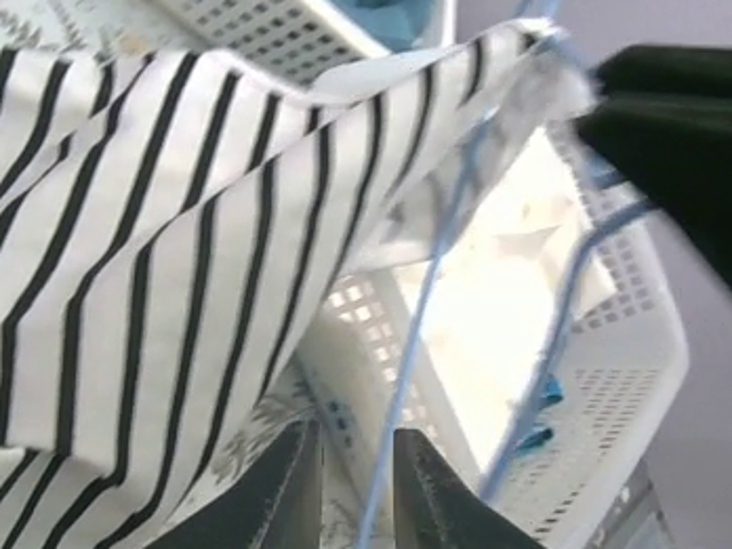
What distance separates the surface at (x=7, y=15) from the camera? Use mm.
380 millimetres
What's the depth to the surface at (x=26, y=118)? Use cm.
31.3 centimetres
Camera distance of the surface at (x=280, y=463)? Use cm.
11.7 centimetres
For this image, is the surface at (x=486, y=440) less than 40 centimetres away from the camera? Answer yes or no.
no
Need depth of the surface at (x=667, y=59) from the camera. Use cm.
15.4 centimetres
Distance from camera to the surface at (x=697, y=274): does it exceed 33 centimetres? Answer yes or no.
yes
